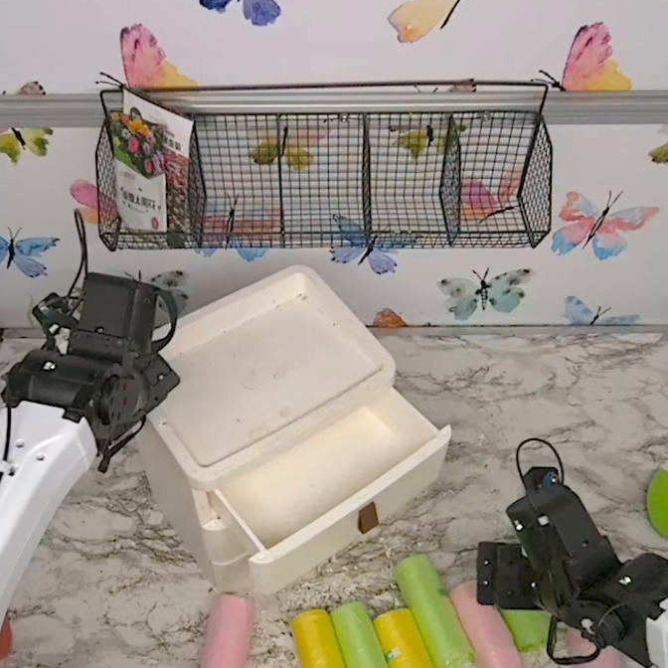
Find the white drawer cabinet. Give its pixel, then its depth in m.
(282, 419), 0.812 m
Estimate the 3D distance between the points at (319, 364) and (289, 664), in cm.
35.6
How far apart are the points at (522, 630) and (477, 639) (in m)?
0.055
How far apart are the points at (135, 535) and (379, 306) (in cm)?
54.0
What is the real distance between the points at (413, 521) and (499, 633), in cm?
19.1
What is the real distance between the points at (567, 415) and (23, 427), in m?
0.845
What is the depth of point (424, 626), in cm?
88.5
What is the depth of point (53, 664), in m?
0.890
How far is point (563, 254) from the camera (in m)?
1.168
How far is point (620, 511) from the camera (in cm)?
102.2
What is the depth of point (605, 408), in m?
1.133
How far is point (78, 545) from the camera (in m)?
0.990
